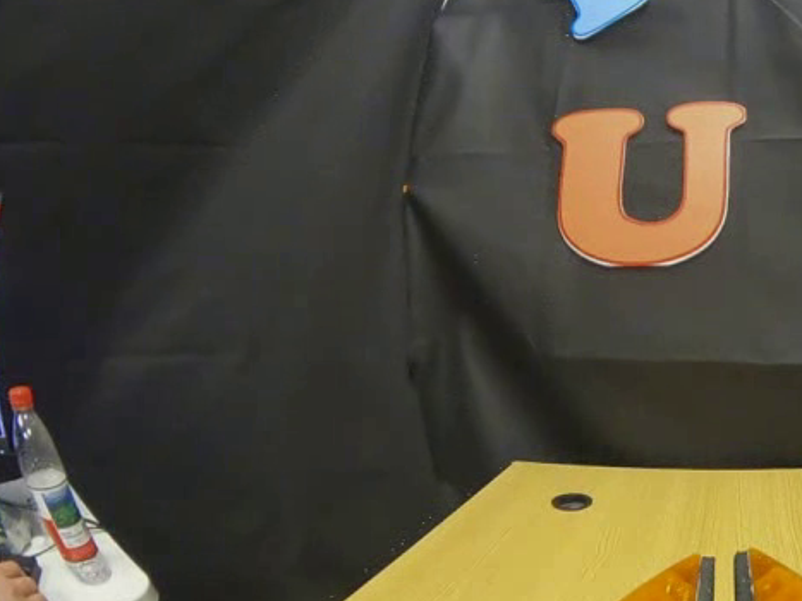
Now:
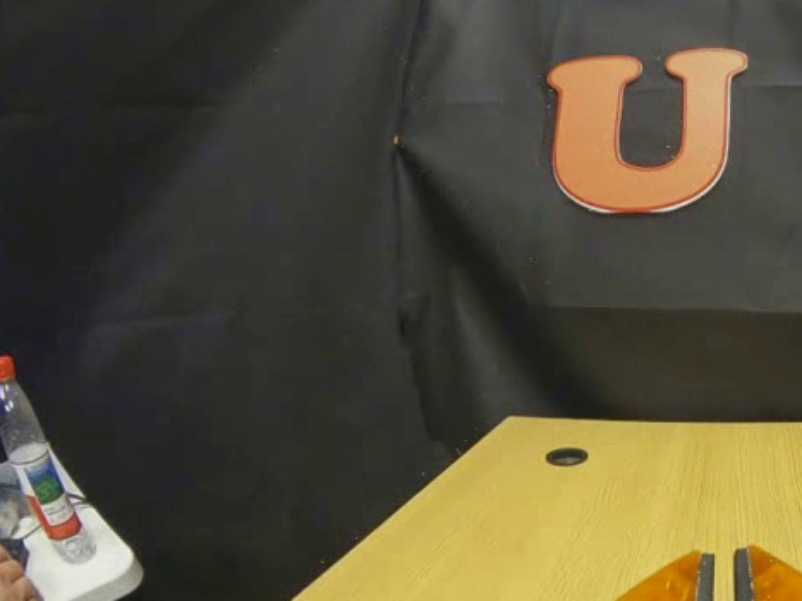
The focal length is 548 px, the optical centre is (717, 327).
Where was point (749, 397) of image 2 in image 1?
[749, 444]
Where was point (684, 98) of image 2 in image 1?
[685, 152]
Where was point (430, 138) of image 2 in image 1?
[438, 187]
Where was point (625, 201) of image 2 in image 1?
[629, 255]
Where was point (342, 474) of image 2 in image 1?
[352, 512]
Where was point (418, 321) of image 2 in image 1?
[427, 366]
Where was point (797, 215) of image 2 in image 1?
[795, 268]
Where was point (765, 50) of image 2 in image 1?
[763, 102]
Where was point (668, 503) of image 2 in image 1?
[670, 546]
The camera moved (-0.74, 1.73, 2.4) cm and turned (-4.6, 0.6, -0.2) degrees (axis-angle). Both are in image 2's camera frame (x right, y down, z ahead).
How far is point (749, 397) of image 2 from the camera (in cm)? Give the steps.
Same point in image 1: (749, 444)
Lens distortion: too large to triangulate
Depth by eye ~ 75.9 cm
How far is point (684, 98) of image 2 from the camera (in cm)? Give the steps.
Same point in image 1: (685, 152)
Lens distortion: too large to triangulate
Depth by eye ~ 73.9 cm
